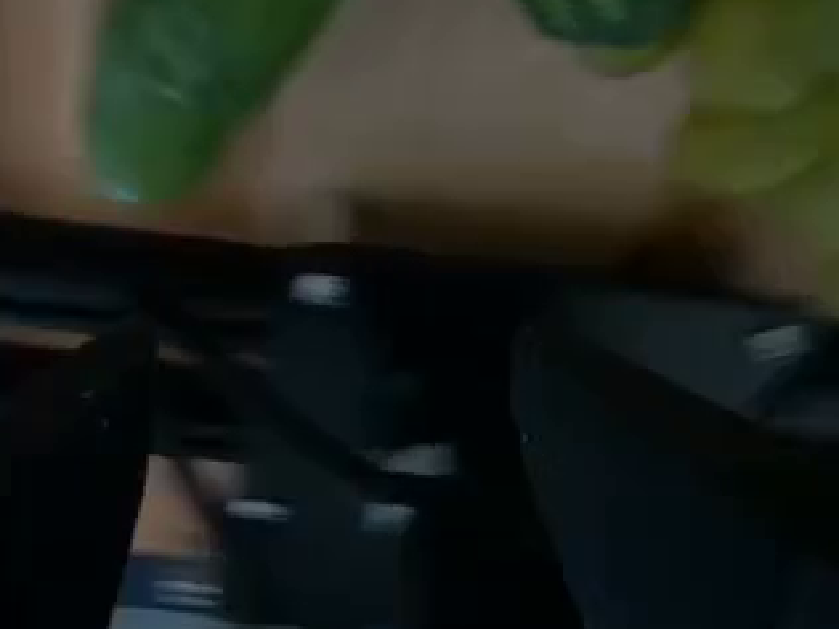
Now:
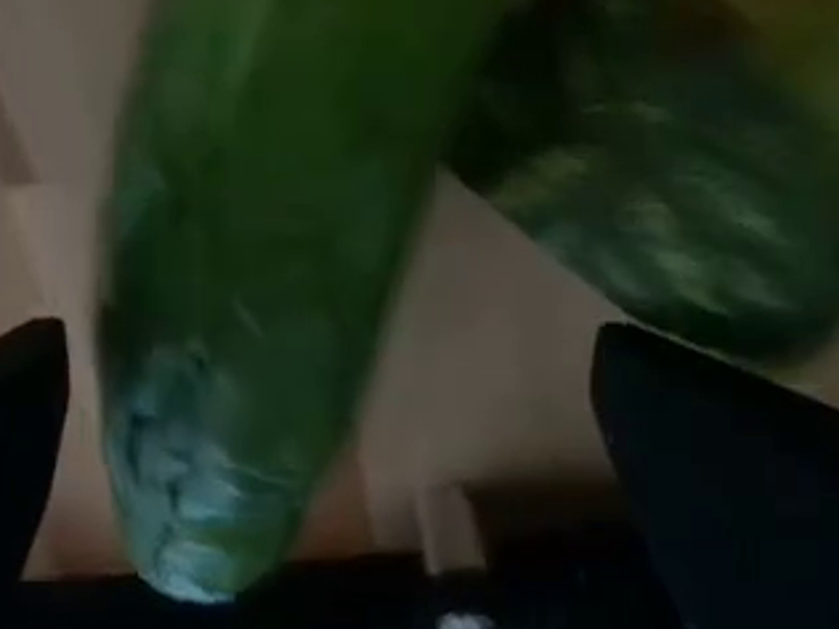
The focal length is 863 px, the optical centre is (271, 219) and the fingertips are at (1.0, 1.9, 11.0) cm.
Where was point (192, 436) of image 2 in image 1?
[196, 15]
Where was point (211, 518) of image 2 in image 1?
[170, 98]
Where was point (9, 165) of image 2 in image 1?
out of view
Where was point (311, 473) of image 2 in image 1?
[242, 103]
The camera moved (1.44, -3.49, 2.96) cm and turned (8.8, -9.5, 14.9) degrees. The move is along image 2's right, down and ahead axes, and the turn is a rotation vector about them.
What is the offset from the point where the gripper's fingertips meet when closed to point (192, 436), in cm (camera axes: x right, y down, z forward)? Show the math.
Same point in image 1: (196, 15)
Lens distortion: small
With the camera's turn undone = (196, 15) rotated by (-8.8, 9.5, -14.9) degrees = (306, 158)
Shift in y = 158 − 436 = -278 px
Pixels from centre = 158 − 219 = -61 px
Depth = (focal length × move down − pixels from centre × move ahead) ÷ shift = (863 × (-3.49) − (-61) × 2.96) ÷ (-278) = (-3011.87 − (-180.56)) ÷ (-278) = -2831.31 ÷ (-278) = 10.2 cm
Right of the camera = (x − centre x) × depth ÷ focal length = (192 − 271) × 10.2 ÷ 863 = -0.9 cm
Down from the camera = (y − centre y) × depth ÷ focal length = (436 − 219) × 10.2 ÷ 863 = 2.6 cm
Offset = (right, down, depth) − fingertips = (-0.9, 2.6, 10.2) − (1.0, 1.9, 11.0) = (-1.9, 0.7, -0.8) cm
Between the fingers? yes
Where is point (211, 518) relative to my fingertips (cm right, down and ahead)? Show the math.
Same point in image 1: (170, 98)
Lens distortion: small
With the camera's turn undone = (170, 98) rotated by (-8.8, 9.5, -14.9) degrees = (302, 242)
Shift in y = 242 − 518 = -276 px
Pixels from centre = 242 − 219 = 23 px
Depth = (focal length × move down − pixels from centre × move ahead) ÷ shift = (863 × (-3.49) − 23 × 2.96) ÷ (-276) = (-3011.87 − 68.08) ÷ (-276) = -3079.95 ÷ (-276) = 11.2 cm
Right of the camera = (x − centre x) × depth ÷ focal length = (211 − 271) × 11.2 ÷ 863 = -0.8 cm
Down from the camera = (y − centre y) × depth ÷ focal length = (518 − 219) × 11.2 ÷ 863 = 3.9 cm
Offset = (right, down, depth) − fingertips = (-0.8, 3.9, 11.2) − (1.0, 1.9, 11.0) = (-1.8, 2.0, 0.2) cm
Between the fingers? no
